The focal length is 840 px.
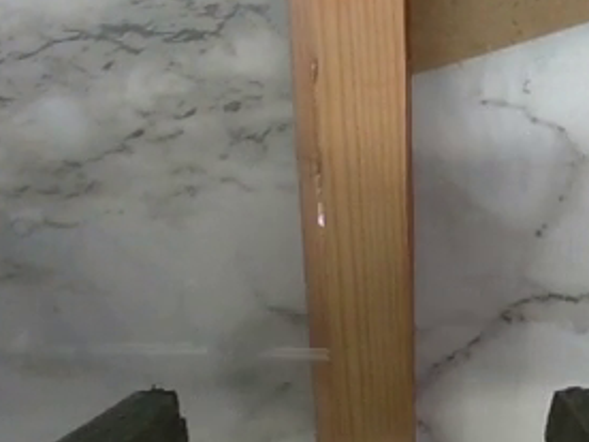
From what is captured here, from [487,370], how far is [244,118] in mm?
70

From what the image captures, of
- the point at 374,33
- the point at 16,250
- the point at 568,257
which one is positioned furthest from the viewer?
the point at 16,250

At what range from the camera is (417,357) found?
0.561 ft

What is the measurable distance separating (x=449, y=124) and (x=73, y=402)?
103mm

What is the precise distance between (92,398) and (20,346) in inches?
0.74

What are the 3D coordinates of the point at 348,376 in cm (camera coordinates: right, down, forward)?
(1.0, 2.8, 14.8)

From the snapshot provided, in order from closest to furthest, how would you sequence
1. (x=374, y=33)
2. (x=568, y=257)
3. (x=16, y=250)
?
(x=374, y=33), (x=568, y=257), (x=16, y=250)

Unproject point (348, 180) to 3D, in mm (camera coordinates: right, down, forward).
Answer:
(9, -6, 136)

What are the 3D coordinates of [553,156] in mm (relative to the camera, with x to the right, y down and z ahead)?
(48, -12, 153)

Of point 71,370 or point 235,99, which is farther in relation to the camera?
point 71,370

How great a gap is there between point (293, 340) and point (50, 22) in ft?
0.249

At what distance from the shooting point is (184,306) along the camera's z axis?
17.7 cm

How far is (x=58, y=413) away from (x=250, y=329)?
5.0 centimetres

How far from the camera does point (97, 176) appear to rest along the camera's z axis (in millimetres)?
171

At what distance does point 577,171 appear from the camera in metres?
0.153

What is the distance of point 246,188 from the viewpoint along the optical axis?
166mm

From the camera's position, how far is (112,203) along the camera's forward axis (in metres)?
0.172

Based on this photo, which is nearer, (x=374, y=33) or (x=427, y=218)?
(x=374, y=33)

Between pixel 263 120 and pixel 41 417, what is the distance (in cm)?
8.7

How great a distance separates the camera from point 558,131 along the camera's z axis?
0.495ft

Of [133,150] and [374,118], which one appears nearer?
[374,118]

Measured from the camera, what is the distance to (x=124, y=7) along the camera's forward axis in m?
0.159

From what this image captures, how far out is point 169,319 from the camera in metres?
0.179
